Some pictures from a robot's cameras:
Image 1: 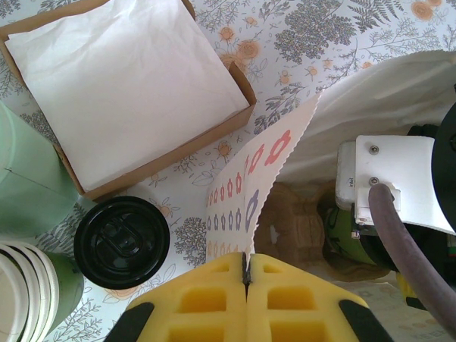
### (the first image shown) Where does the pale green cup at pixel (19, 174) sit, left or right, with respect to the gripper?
left

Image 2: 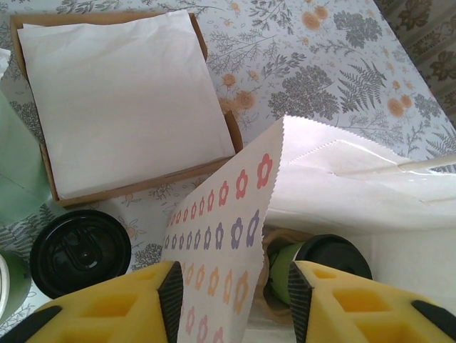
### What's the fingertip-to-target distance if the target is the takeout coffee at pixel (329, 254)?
20.3 cm

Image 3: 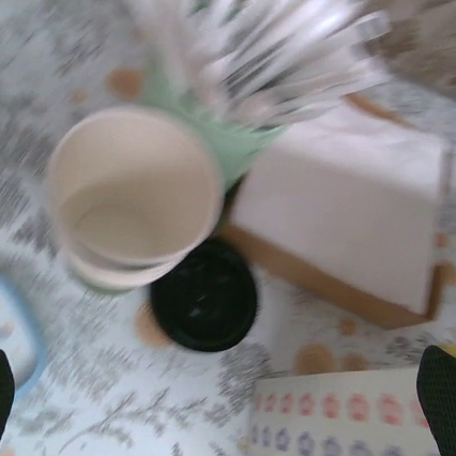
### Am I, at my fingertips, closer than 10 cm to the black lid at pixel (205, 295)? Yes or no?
no

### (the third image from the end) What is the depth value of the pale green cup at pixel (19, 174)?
21.1 cm

